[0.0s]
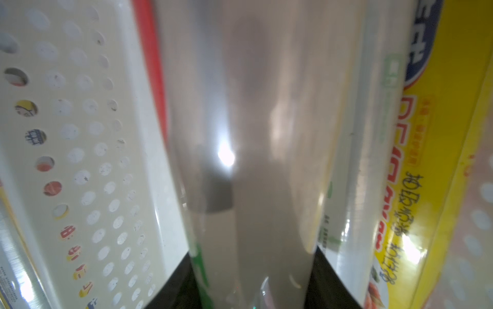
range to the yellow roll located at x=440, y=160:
8.8 cm
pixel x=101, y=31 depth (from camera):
13.1 cm
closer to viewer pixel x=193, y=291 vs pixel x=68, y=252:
pixel x=193, y=291
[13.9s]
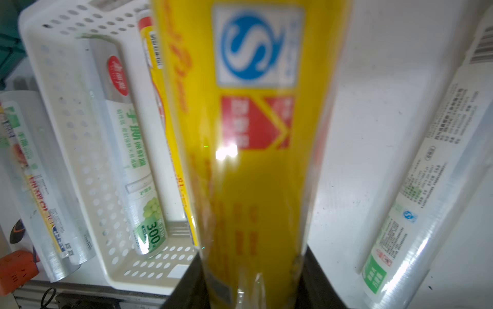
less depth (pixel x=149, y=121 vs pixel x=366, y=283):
pixel x=366, y=283
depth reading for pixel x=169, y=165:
27.6 cm
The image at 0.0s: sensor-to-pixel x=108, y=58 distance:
13.9 cm
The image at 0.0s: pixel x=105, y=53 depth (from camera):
13.6 cm
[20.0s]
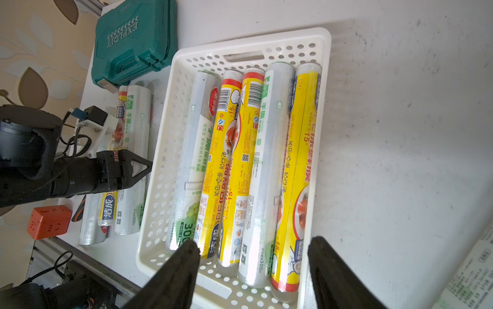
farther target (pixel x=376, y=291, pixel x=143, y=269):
pixel x=143, y=269
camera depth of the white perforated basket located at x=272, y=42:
23.7 cm
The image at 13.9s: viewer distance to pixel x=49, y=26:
20.9 cm
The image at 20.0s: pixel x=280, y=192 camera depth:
25.7 cm
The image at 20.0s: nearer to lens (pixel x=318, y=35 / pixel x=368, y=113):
pixel x=318, y=35
